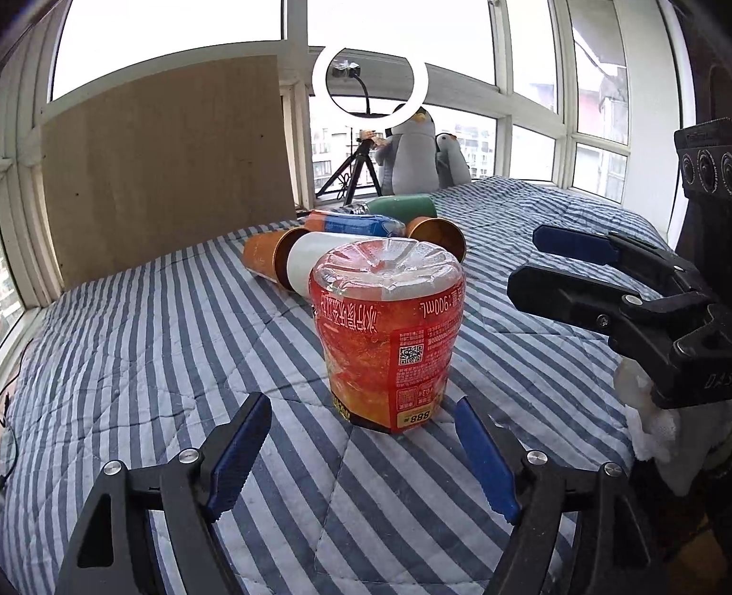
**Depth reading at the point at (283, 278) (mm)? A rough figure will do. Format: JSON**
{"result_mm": 303}

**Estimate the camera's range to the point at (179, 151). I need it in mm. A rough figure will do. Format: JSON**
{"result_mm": 439}

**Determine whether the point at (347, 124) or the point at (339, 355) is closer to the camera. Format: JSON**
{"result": "point at (339, 355)"}

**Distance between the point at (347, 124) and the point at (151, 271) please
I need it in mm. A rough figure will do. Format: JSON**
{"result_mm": 527}

